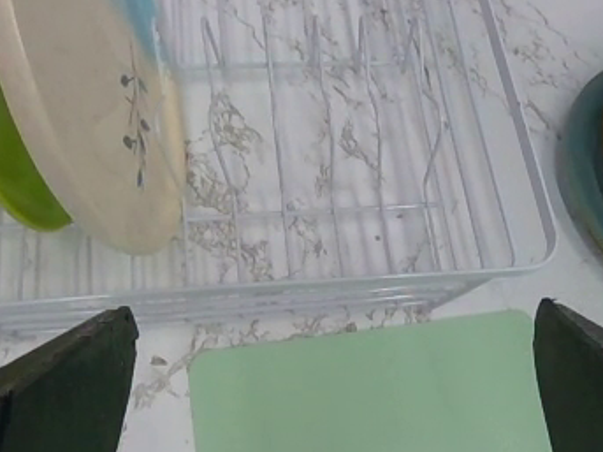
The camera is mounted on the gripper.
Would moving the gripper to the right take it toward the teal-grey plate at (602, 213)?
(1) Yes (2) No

1

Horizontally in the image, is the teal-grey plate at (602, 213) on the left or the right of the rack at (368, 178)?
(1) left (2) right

2

